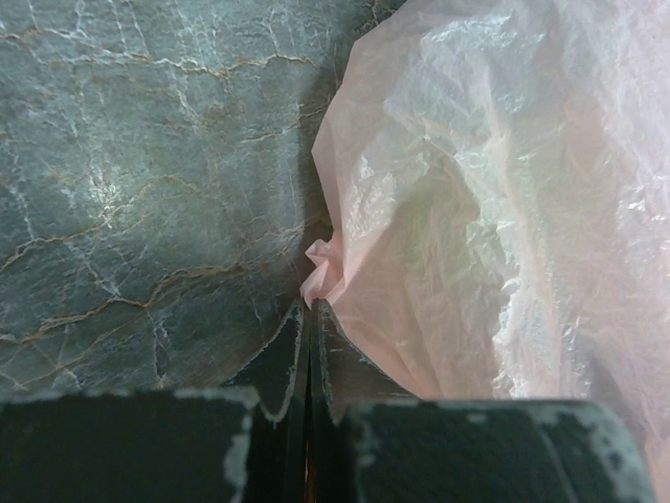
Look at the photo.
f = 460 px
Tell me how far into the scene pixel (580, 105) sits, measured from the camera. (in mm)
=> Pixel (580, 105) has a depth from the camera of 150mm.
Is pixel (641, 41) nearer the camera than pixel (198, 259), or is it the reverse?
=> Of pixel (198, 259) and pixel (641, 41), the one nearer the lens is pixel (198, 259).
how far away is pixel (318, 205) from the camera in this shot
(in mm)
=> Looking through the camera, pixel (318, 205) is about 152mm away.
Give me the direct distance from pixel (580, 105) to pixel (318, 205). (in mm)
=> Between pixel (580, 105) and pixel (318, 205), the distance is 91mm.
